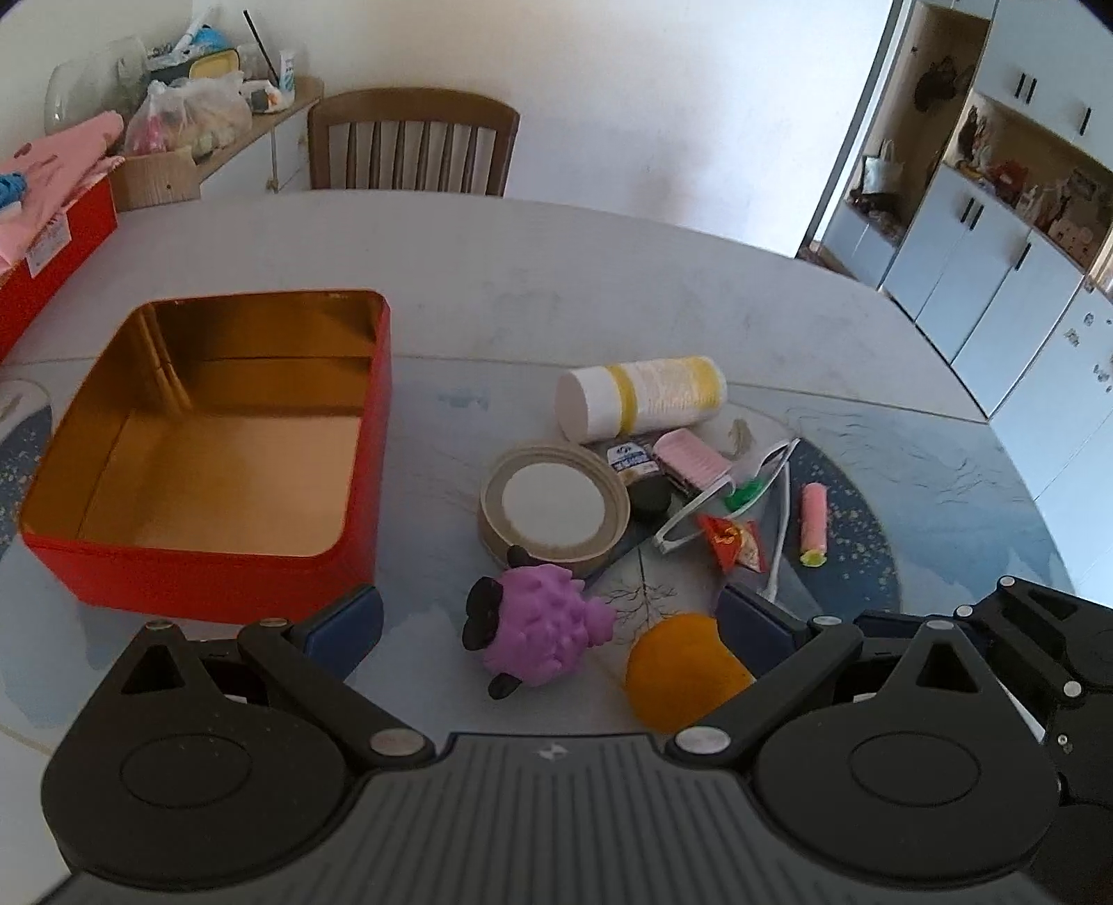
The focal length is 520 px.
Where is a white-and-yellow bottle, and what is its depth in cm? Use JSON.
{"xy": [643, 404], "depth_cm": 29.8}
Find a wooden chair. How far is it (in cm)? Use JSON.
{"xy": [414, 106], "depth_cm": 87.2}
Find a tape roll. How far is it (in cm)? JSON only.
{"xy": [553, 505], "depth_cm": 26.2}
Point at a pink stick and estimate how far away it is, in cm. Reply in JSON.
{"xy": [813, 515], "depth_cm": 29.8}
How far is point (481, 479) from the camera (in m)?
0.287
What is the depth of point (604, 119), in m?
0.994
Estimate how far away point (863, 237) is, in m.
2.301
